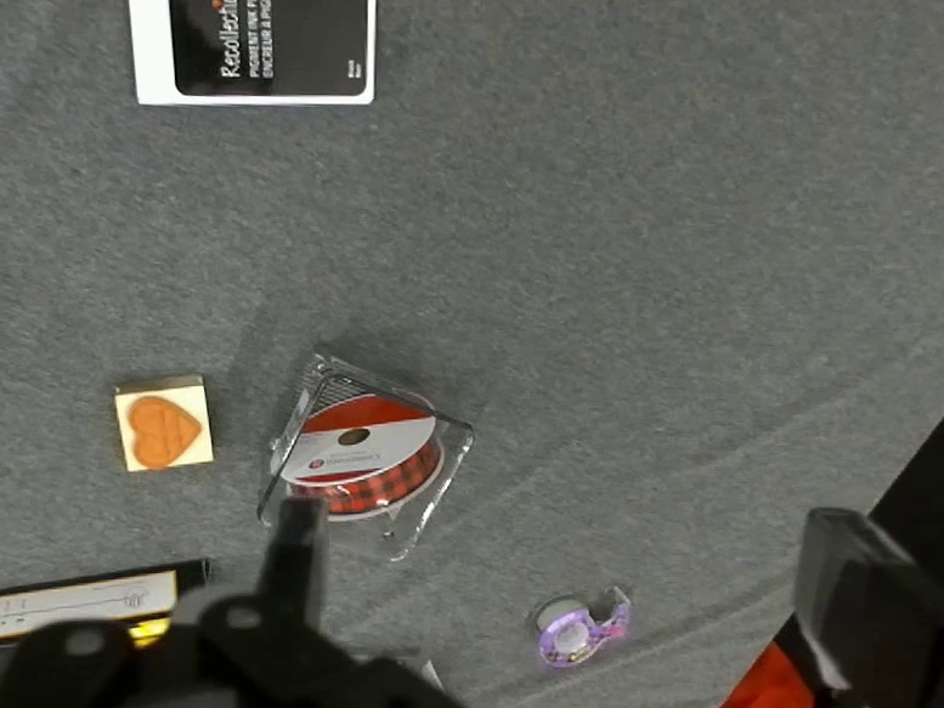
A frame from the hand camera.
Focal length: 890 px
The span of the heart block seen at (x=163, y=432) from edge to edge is 5.2cm.
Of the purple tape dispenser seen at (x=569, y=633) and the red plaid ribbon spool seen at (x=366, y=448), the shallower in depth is the red plaid ribbon spool.
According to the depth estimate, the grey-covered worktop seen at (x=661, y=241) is 58.1cm from the camera.
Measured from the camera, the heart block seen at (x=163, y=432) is 53.0cm away.
